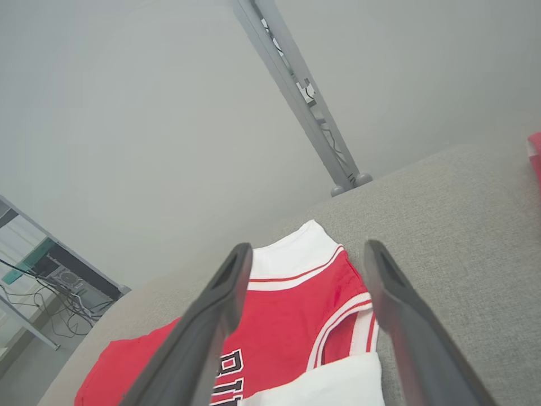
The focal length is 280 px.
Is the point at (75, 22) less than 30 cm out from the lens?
Nope
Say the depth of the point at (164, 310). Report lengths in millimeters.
456 mm
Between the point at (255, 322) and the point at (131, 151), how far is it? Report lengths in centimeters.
62.6 cm
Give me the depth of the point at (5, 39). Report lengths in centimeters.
63.2 cm
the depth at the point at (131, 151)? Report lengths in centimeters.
75.3 cm
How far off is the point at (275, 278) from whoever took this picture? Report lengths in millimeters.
322 mm
